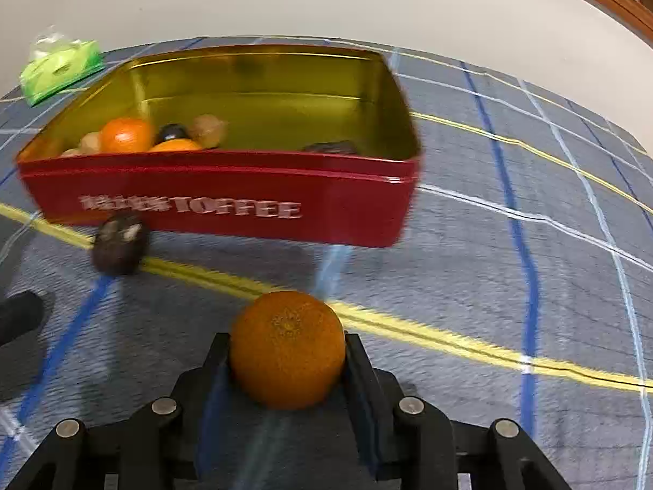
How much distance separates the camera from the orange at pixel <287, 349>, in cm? 10 centimeters
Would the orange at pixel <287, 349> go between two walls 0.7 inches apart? no
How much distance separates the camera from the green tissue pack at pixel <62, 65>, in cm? 35 centimeters
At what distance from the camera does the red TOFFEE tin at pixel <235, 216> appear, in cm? 16 centimeters
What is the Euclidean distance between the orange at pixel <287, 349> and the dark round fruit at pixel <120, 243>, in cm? 10 centimeters
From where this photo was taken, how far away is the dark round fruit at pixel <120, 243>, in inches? 6 inches
